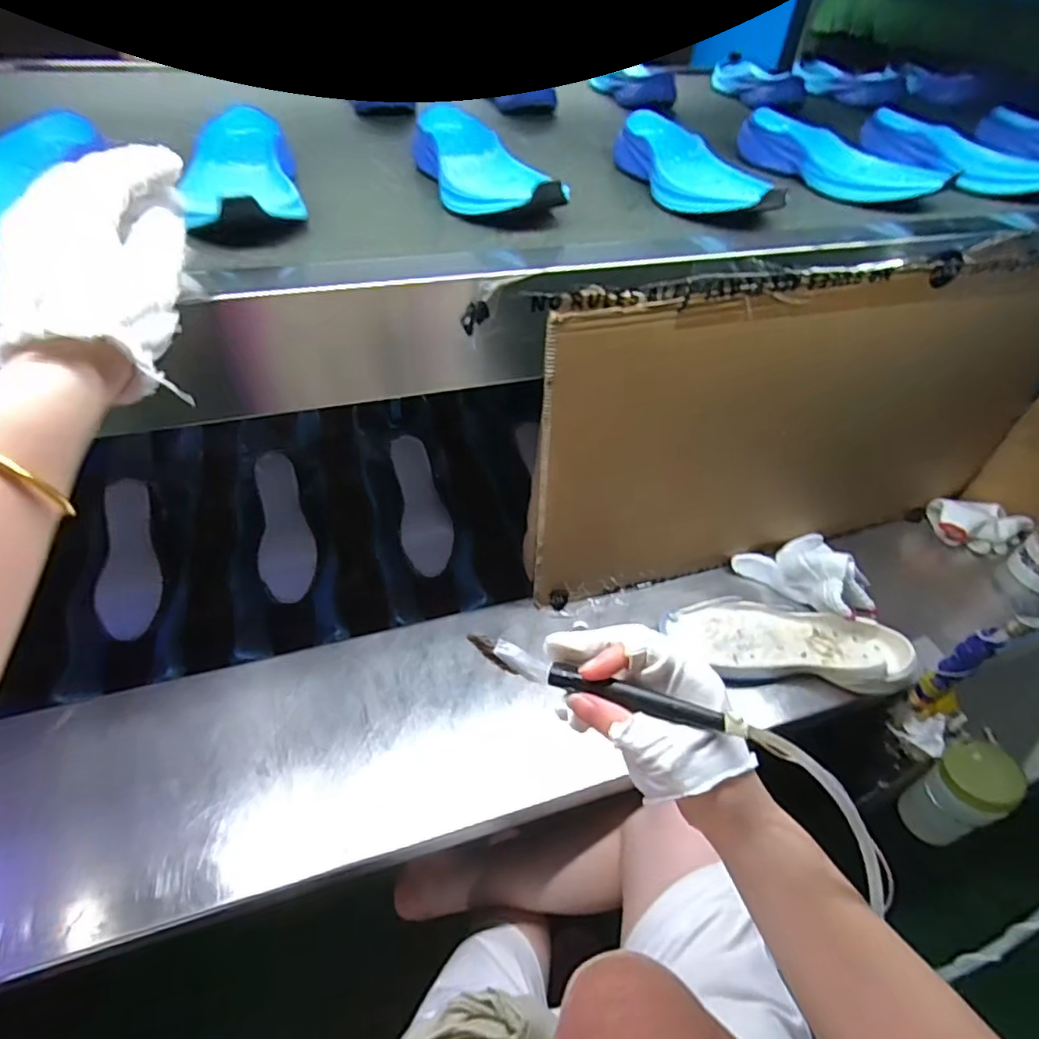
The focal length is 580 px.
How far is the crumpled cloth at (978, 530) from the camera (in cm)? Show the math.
Endpoints: (925, 517), (1031, 527)
Actual size ≈ 15.4 cm
Size in pixels = √((1031 - 925)² + (527 - 517)²) = 106 px
Distance from the camera = focal length × actual size / size in pixels = 580 × 15.4 / 106 = 84.3 cm
